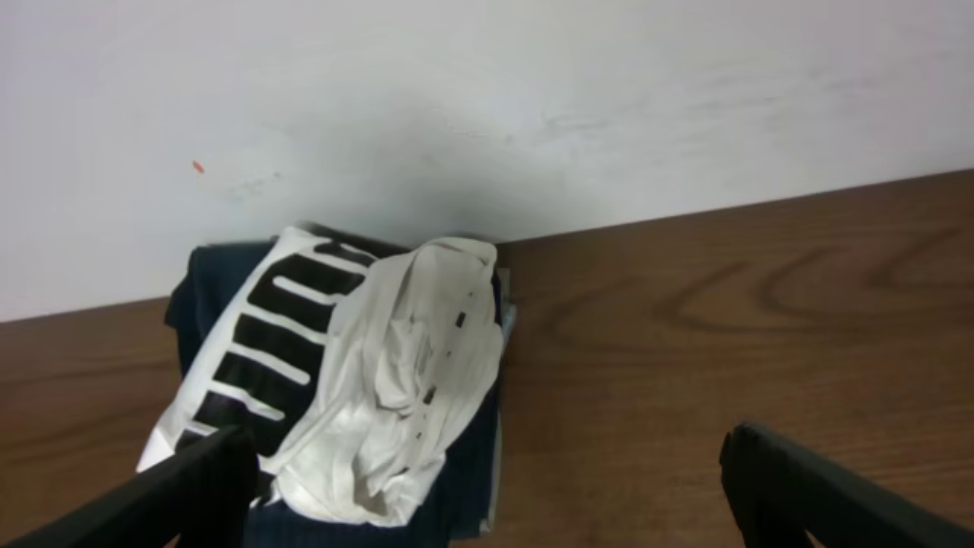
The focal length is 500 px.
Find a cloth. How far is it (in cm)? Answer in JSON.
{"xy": [407, 375], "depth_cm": 32.9}
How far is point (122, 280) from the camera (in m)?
0.496
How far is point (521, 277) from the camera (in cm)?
49.8
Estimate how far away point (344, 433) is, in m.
0.317
